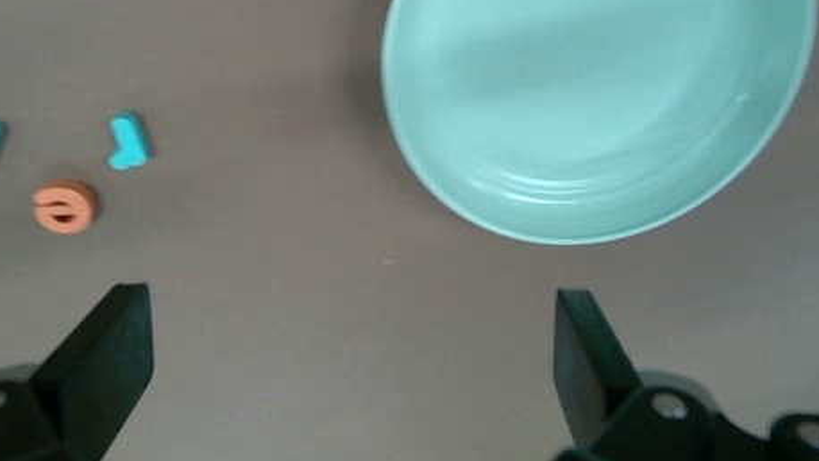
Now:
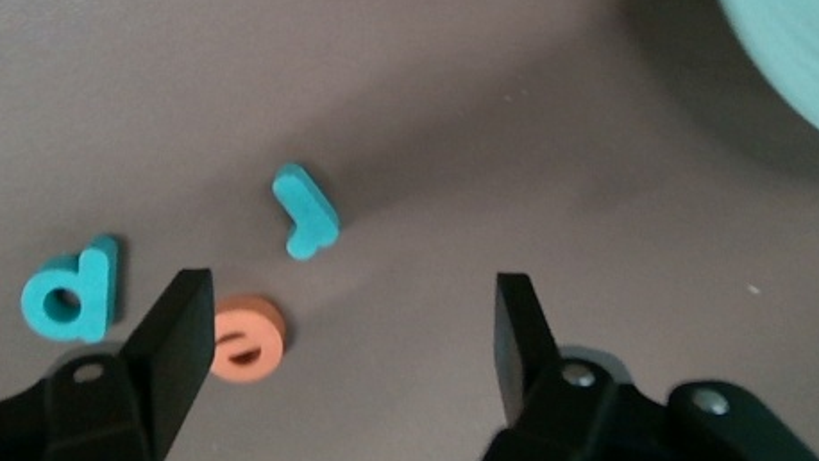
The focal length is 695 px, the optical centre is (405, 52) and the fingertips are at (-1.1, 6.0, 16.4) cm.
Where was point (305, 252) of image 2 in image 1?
[121, 166]
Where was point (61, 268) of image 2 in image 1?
out of view
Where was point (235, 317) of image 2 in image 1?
[64, 192]
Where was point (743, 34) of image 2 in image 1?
[393, 128]
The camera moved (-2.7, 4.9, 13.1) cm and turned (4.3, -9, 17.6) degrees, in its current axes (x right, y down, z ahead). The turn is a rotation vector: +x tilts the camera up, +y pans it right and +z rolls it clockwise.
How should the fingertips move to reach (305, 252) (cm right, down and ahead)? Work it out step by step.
Match in image 1: (121, 166)
Lens distortion: small
With the camera's turn undone = (121, 166) rotated by (-4.3, 9, -17.6) degrees = (289, 276)
Disparity in y = 276 − 252 = 24 px
Pixels from centre = 276 − 52 = 224 px
Depth = (focal length × move down − pixels from centre × move ahead) ÷ disparity = (695 × 4.9 − 224 × 13.1) ÷ 24 = (3405.5 − 2934.4) ÷ 24 = 471.1 ÷ 24 = 19.6 cm
Right of the camera = (x − centre x) × depth ÷ focal length = (305 − 405) × 19.6 ÷ 695 = -2.8 cm
Down from the camera = (y − centre y) × depth ÷ focal length = (252 − 52) × 19.6 ÷ 695 = 5.6 cm
From the fingertips = (right, down, depth) − fingertips = (-2.8, 5.6, 19.6) − (-1.1, 6.0, 16.4) = (-1.7, -0.4, 3.2) cm
If I closed now, would that point be between the fingertips? no
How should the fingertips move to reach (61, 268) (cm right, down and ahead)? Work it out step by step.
Match in image 1: out of view, so can't triangulate
Estimated depth ≈ 19.9 cm
Right of the camera = (x − centre x) × depth ÷ focal length = (61 − 405) × 19.9 ÷ 695 = -9.8 cm
Down from the camera = (y − centre y) × depth ÷ focal length = (268 − 52) × 19.9 ÷ 695 = 6.2 cm
From the fingertips = (right, down, depth) − fingertips = (-9.8, 6.2, 19.9) − (-1.1, 6.0, 16.4) = (-8.7, 0.2, 3.5) cm
If I closed now, would that point be between the fingertips? no
